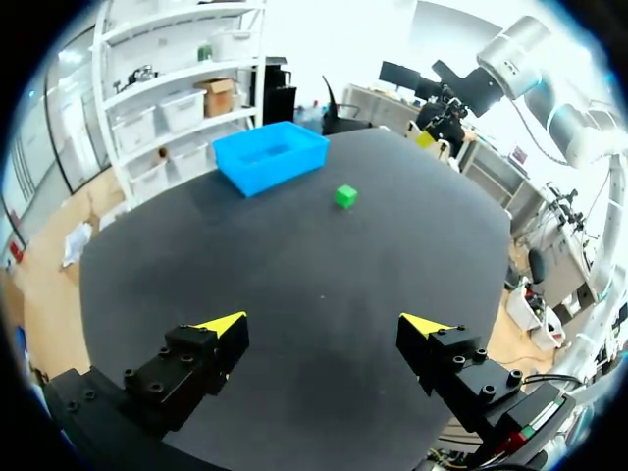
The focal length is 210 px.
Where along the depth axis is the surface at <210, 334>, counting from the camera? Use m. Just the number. 0.078
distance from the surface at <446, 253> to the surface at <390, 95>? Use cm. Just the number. 255.9
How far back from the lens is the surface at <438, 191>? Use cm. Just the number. 53.3
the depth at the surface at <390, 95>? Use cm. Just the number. 204.3
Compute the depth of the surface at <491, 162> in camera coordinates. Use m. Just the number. 1.799
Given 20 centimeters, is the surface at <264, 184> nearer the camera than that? No.
